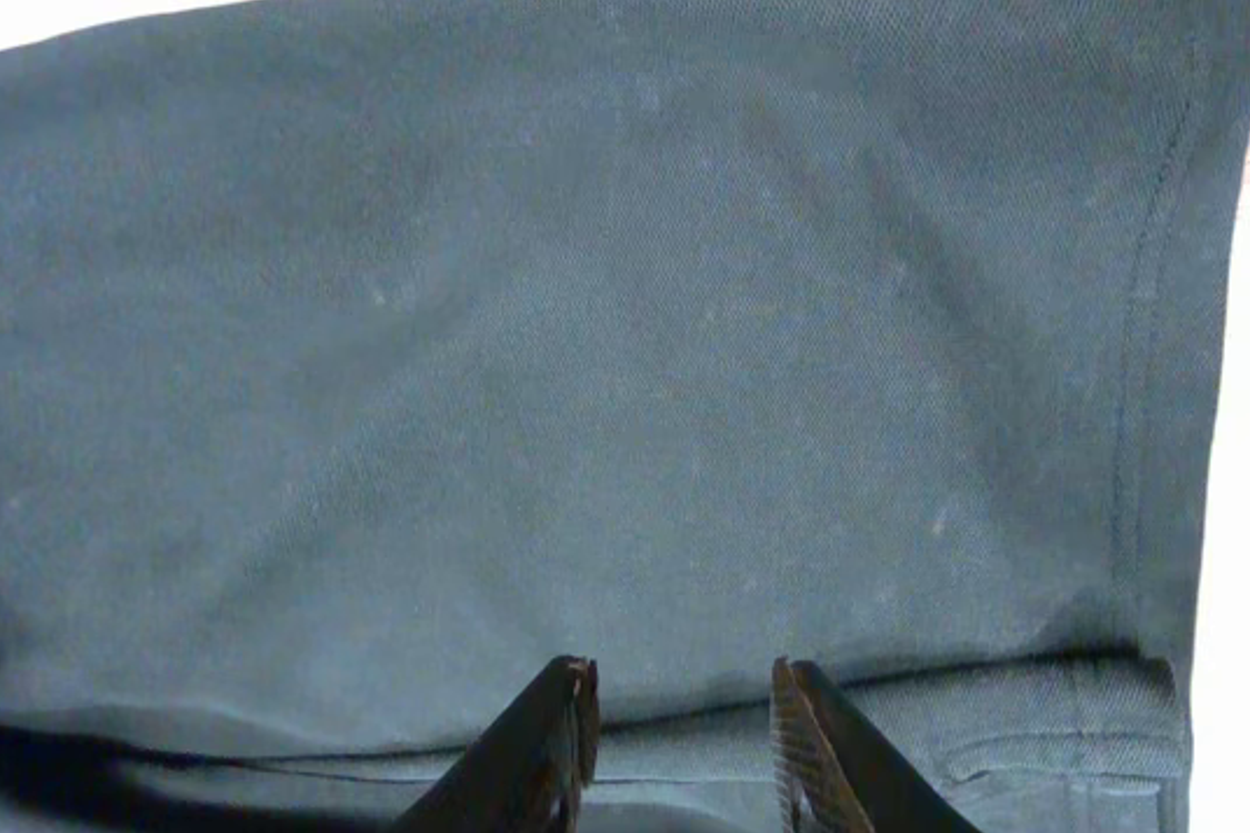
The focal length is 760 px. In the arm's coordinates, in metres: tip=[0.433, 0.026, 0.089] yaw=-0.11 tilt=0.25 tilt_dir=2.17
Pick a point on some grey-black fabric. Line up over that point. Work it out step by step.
Grey-black fabric: at (626, 332)
Where the gripper would land: (751, 462)
Offset right in the picture ≈ -0.032 m
Offset up in the picture ≈ 0.032 m
Picture right, in the arm's axes = (cos(yaw), sin(yaw)) = (cos(-0.11), sin(-0.11)) = (0.994, -0.110)
Picture up, in the arm's axes = (-sin(yaw), cos(yaw)) = (0.110, 0.994)
Move = offset right × picture right + offset up × picture up = -0.032 × (0.994, -0.110) + 0.032 × (0.110, 0.994) = (-0.028, 0.035) m
Goal = tip + move = (0.433, 0.026) + (-0.028, 0.035) = (0.405, 0.061) m
Distance to move = √((-0.028)² + 0.035²) = 0.045 m
Lined up before the move (within 0.02 m)? 0.045 ≥ 0.02, so no
